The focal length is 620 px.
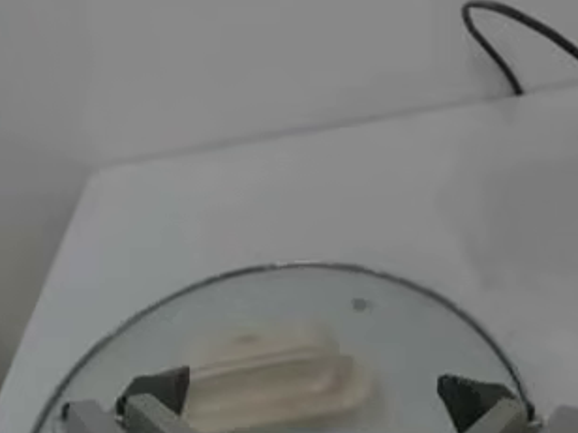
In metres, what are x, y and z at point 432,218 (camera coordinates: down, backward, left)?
(0.002, -0.483, -0.112)

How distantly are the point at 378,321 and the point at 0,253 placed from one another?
48.3 centimetres

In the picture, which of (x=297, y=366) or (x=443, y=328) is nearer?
(x=297, y=366)

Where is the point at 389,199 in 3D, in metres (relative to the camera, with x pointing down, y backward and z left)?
(-0.014, -0.515, -0.083)

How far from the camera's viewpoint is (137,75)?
60.0 centimetres

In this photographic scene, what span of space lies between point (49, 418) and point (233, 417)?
0.13 m

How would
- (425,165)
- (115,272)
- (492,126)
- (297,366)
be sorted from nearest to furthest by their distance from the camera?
(297,366) → (115,272) → (425,165) → (492,126)

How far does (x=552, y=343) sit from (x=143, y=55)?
1.434 feet

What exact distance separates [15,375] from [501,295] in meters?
0.32

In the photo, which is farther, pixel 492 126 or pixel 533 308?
pixel 492 126

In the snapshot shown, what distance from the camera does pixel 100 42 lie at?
22.82 inches

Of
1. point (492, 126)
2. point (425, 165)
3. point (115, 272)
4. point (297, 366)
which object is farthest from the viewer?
point (492, 126)

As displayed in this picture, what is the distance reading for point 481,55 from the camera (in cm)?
62.1

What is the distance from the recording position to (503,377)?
0.34 m

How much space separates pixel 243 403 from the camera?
306 mm

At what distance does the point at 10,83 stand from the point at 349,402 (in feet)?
1.53

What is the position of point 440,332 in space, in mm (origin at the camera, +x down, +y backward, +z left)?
(71, -376, -92)

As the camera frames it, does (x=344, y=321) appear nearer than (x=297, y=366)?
No

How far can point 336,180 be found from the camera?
0.55 m

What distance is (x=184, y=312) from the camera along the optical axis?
0.42 m

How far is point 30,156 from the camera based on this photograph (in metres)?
0.63

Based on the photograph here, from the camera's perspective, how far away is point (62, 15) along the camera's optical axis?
56.5 centimetres

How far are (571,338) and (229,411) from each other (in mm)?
206
